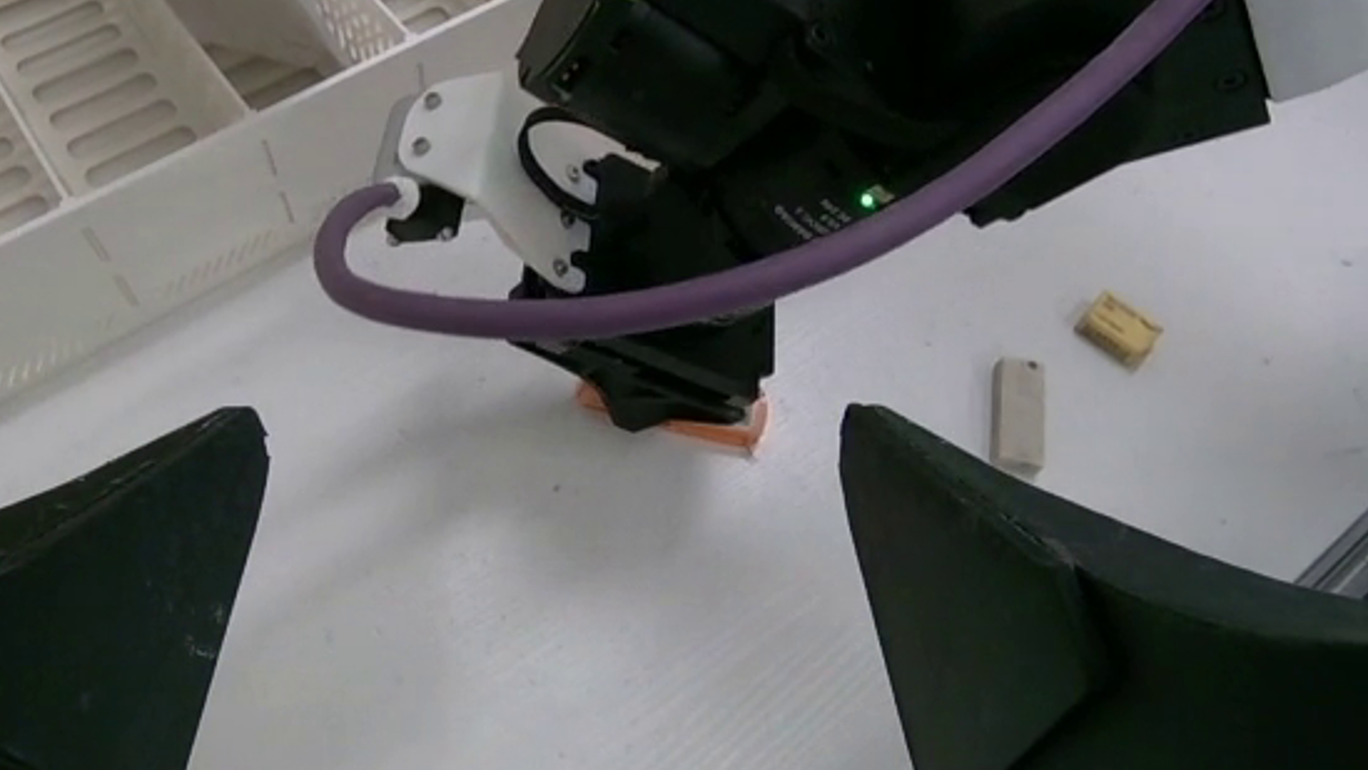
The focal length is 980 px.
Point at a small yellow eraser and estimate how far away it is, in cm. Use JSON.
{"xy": [1110, 325], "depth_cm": 46.4}
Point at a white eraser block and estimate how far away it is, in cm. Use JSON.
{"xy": [1015, 380], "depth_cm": 44.8}
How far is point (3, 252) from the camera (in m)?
0.375
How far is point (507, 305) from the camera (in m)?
0.226
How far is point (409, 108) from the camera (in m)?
0.318
